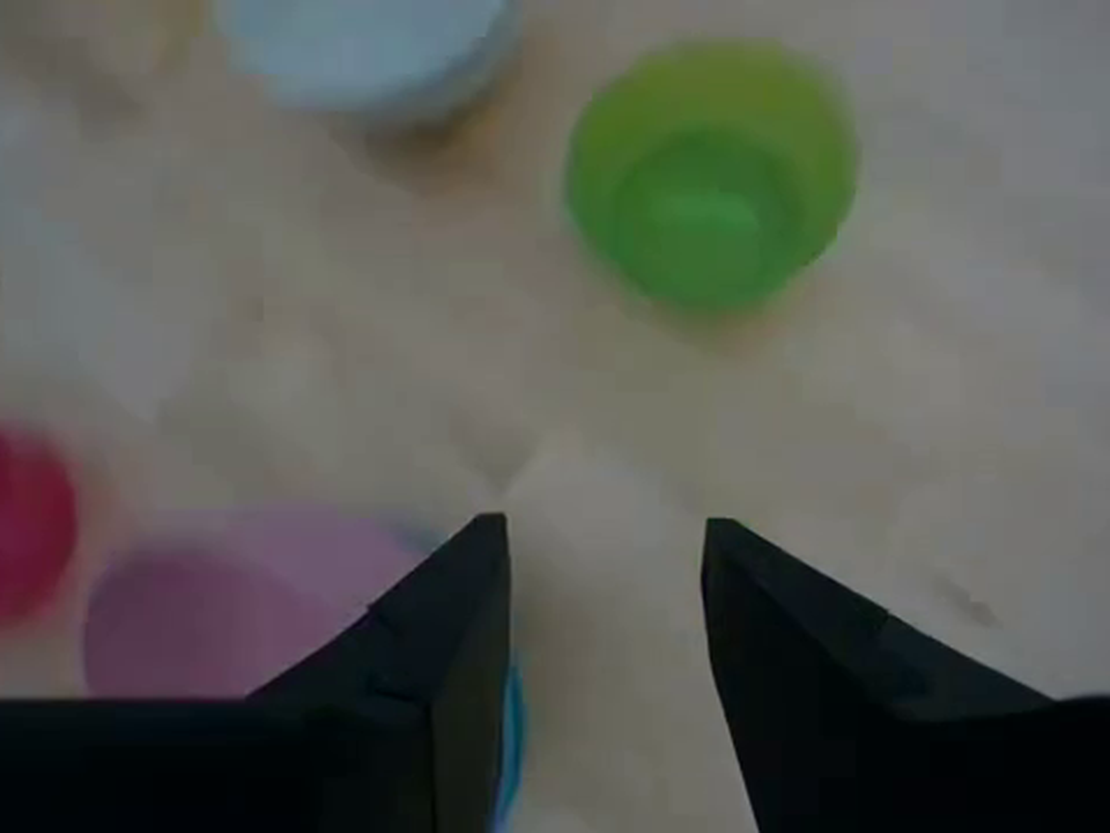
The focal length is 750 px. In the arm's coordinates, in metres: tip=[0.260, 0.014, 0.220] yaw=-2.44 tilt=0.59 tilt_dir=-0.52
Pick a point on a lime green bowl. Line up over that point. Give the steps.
Lime green bowl: pixel (711, 186)
Spot straight below the gripper: (668, 558)
Error right in the picture: about 0.026 m
Error up in the picture: about 0.175 m
Picture right, in the arm's axes = (cos(yaw), sin(yaw)) = (cos(-2.44), sin(-2.44)) = (-0.764, -0.645)
Picture up, in the arm's axes = (-sin(yaw), cos(yaw)) = (0.645, -0.764)
Move = error right * picture right + error up * picture up = 0.026 * (-0.764, -0.645) + 0.175 * (0.645, -0.764) = (0.093, -0.150) m
Target = tip + move = (0.260, 0.014) + (0.093, -0.150) = (0.353, -0.136) m
Distance to move = sqrt(0.093^2 + (-0.150)^2) = 0.176 m
Already lined up (within 0.02 m)? 0.176 >= 0.02, so no
